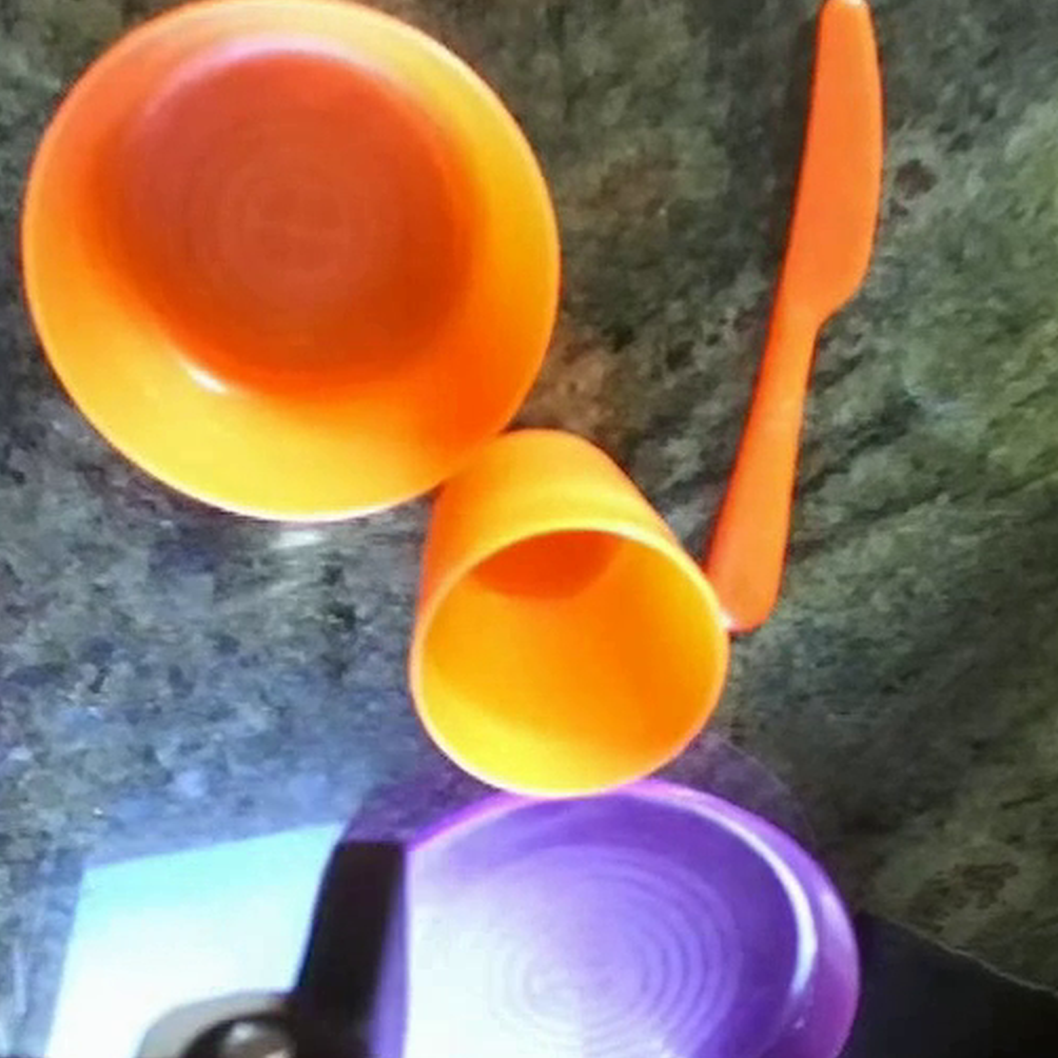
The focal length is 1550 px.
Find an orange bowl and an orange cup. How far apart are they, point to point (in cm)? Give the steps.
Orange bowl: pixel (287, 213), depth ≈ 38.4 cm
Orange cup: pixel (567, 667), depth ≈ 41.8 cm
Offset in the image plane ≈ 13.2 cm
Depth offset = 41.8 - 38.4 = 3.4 cm
Straight-line distance = √(offset in the image plane² + depth offset²) = √(13.2² + 3.4²) = 13.6 cm
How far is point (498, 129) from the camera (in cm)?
35.5
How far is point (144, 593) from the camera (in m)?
0.441
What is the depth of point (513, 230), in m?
0.372
